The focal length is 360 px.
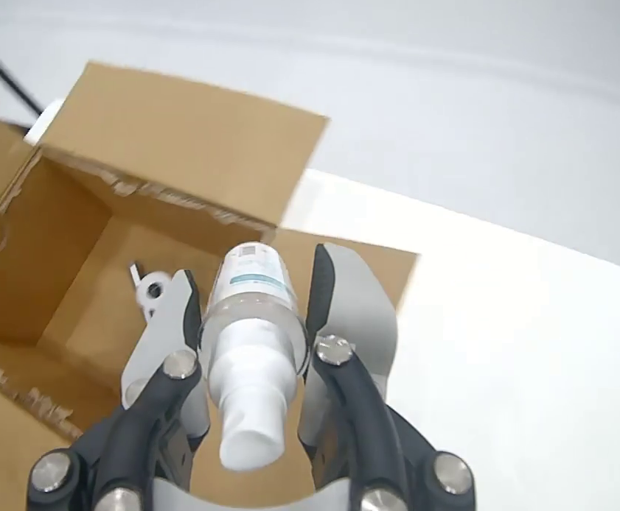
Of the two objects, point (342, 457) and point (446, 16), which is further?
point (446, 16)

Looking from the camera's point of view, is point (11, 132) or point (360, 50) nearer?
point (11, 132)

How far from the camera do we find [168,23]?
1.539 m

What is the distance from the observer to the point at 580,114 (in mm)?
1231

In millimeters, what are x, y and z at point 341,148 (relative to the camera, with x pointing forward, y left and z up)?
(1243, -104, 354)

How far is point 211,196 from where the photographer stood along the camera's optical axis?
0.318 meters

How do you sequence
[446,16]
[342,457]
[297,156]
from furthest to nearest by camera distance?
1. [446,16]
2. [297,156]
3. [342,457]

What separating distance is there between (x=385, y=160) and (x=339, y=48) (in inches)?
21.61

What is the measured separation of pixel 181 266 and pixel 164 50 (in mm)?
1436

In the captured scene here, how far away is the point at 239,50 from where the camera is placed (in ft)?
4.725

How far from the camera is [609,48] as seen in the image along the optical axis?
131.6 centimetres

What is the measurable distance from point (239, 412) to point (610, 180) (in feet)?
4.746

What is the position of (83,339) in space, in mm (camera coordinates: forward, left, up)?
(434, 296, -114)

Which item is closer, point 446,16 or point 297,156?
point 297,156

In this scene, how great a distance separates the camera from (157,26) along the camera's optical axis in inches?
60.50

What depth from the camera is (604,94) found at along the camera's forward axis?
49.25 inches

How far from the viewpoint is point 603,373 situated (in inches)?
15.84

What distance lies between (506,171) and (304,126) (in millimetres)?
1054

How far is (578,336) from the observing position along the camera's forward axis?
418 millimetres

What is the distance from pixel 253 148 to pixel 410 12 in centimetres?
148.3

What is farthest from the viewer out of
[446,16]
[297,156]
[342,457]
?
[446,16]

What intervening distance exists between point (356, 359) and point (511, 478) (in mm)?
401

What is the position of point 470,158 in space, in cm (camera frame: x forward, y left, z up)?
(119.9, -51.4, 30.2)
